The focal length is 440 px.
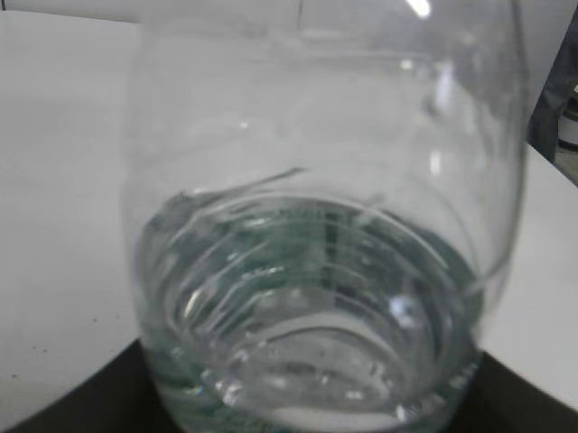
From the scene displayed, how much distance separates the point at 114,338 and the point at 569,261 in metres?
0.237

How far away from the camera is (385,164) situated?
0.327 metres

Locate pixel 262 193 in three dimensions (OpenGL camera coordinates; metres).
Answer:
(-0.016, 0.005, -0.274)

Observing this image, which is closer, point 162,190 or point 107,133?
point 162,190

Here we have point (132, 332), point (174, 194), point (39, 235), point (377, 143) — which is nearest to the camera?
point (132, 332)

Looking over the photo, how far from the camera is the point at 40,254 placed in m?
0.207

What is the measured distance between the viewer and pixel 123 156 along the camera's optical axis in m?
0.294

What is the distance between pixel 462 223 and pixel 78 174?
9.22 inches

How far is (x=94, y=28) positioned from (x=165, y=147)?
1.078 feet

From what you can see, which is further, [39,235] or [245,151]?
[245,151]

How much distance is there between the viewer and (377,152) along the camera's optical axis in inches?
13.48

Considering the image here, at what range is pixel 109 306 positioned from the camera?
0.609 ft

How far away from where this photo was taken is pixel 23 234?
218mm

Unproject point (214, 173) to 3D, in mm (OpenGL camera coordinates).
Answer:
(-48, 18, -289)

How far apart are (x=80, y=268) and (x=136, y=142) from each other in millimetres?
130

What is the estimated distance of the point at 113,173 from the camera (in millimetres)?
273

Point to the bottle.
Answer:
(316, 271)

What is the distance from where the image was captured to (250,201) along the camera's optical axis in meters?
0.262
